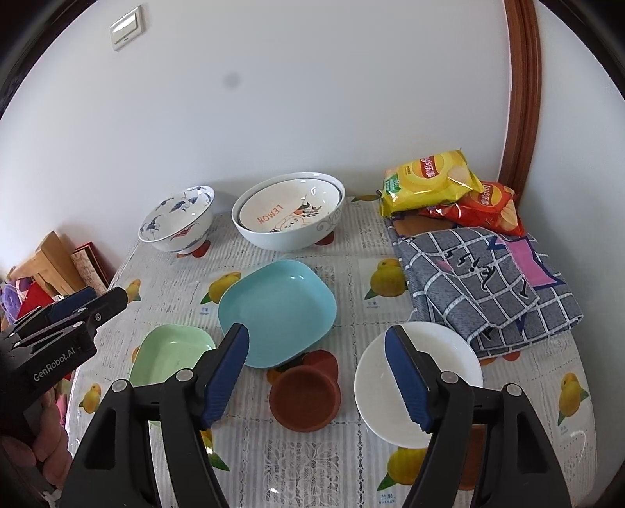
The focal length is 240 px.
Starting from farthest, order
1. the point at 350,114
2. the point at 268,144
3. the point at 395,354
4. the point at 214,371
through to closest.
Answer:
the point at 268,144 → the point at 350,114 → the point at 395,354 → the point at 214,371

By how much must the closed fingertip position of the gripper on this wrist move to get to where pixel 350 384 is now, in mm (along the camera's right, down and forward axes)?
(35, 93, 113)

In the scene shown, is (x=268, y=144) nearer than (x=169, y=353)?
No

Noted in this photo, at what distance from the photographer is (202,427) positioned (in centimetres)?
5.7

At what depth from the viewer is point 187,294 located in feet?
1.186

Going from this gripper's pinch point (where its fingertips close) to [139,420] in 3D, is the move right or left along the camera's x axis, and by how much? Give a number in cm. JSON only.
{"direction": "left", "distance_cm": 6.5}

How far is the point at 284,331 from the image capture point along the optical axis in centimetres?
29.6

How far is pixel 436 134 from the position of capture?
407mm

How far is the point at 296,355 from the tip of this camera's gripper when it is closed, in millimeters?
135

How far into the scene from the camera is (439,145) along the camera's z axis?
423 millimetres

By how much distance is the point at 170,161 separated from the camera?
17.10 inches

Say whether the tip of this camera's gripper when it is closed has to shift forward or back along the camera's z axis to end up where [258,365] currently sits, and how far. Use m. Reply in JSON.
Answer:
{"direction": "forward", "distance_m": 0.117}

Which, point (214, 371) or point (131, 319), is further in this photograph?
point (131, 319)

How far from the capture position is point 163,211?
45.2 centimetres

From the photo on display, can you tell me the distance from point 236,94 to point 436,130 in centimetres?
40.7

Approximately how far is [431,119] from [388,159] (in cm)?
13.4

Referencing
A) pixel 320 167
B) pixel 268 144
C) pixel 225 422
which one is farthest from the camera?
pixel 320 167

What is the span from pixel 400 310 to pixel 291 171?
352mm

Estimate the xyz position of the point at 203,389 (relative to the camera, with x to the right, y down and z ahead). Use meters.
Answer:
(-0.038, 0.041, 0.066)

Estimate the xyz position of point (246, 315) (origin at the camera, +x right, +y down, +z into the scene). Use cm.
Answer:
(-9.8, 6.7, 31.6)

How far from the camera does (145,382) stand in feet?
0.806

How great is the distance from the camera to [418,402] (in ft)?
0.225

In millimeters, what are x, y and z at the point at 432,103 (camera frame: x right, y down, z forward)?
(228, -327, 360)

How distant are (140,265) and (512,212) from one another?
0.752 m

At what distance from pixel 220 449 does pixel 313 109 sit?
54.8 centimetres

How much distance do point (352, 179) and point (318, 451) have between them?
481mm

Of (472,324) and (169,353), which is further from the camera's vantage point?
(169,353)
